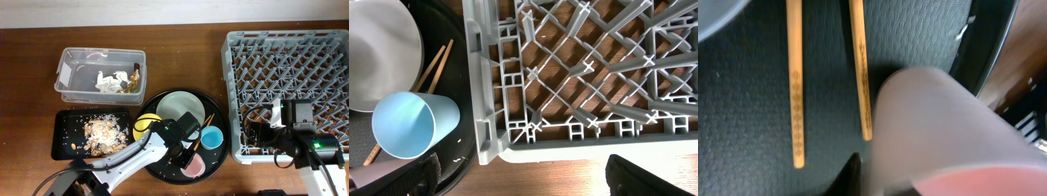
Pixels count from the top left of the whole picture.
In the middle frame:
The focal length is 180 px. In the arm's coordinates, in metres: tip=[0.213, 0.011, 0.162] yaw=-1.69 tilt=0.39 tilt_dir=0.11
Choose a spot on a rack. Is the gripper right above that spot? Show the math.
Rack: pixel (567, 81)
Going straight down, the gripper lands at: (529, 128)
Offset right in the image ≈ 0.049 m
Offset up in the image ≈ 0.050 m
Image right, in the arm's axes = (cos(yaw), sin(yaw)) = (cos(-1.69), sin(-1.69)) = (-0.119, -0.993)
Image up, in the arm's axes = (-sin(yaw), cos(yaw)) = (0.993, -0.119)
Move = offset right × image right + offset up × image up = 0.049 × (-0.119, -0.993) + 0.050 × (0.993, -0.119) = (0.044, -0.055) m
Target = tip + move = (0.213, 0.011) + (0.044, -0.055) = (0.257, -0.044) m
Length of the move = √(0.044² + (-0.055)²) = 0.070 m
Lined up (within 0.02 m)? 0.070 ≥ 0.02, so no
